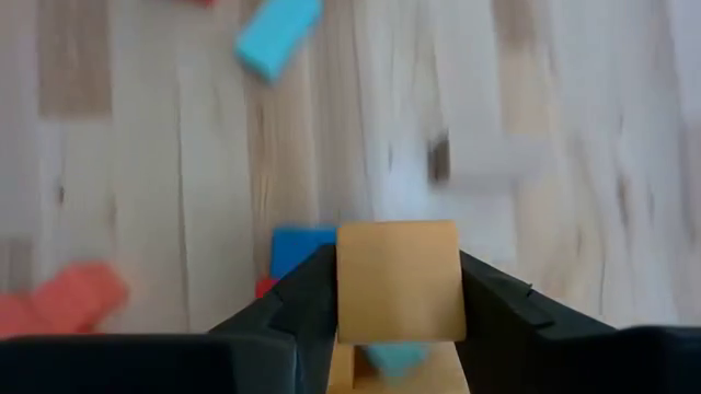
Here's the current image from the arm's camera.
<question>Would the light blue block located at <276, 31> need a longer hook than the small pale wooden cube located at <398, 256> to pull it in to the camera?
[a] no [b] yes</question>
<answer>b</answer>
<question>Horizontally in the camera view, the space between the small pale wooden cube located at <398, 256> and the light blue block located at <276, 31> lies on which side of the small pale wooden cube located at <398, 256>, left or right?
[a] right [b] left</question>
<answer>b</answer>
<question>If you number the objects in this photo along a horizontal line so that the light blue block located at <276, 31> gets a smaller number than the small pale wooden cube located at <398, 256>, do you start counting from the left or right?
[a] left [b] right</question>
<answer>a</answer>
<question>Suppose a leash fixed at the camera lets a toy go as far as the light blue block located at <276, 31> at most. Could the toy get to the small pale wooden cube located at <398, 256>?
[a] no [b] yes</question>
<answer>b</answer>
<question>Which has less clearance from the photo's bottom edge, the light blue block located at <276, 31> or the small pale wooden cube located at <398, 256>?
[a] the light blue block [b] the small pale wooden cube</question>
<answer>b</answer>
